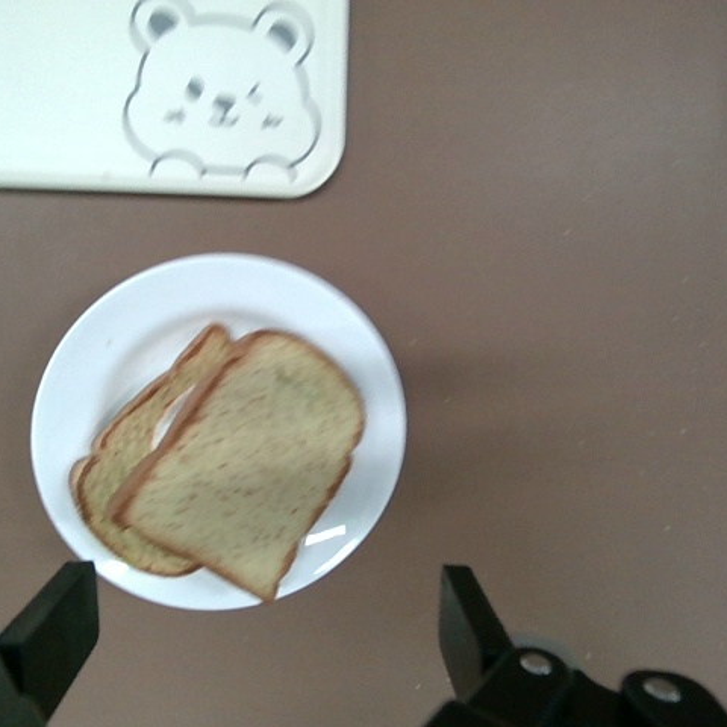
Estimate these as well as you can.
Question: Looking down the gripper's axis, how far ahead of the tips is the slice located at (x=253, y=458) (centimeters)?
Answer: 17.2 centimeters.

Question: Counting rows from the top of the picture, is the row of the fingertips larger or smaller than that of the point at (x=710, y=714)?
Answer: Smaller.

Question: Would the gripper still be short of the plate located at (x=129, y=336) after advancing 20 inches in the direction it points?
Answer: No.

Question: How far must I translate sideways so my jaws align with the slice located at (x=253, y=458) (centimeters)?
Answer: 2.1 centimeters left.

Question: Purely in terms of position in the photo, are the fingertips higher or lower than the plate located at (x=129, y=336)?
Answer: Lower.

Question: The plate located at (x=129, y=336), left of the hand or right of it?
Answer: Left.

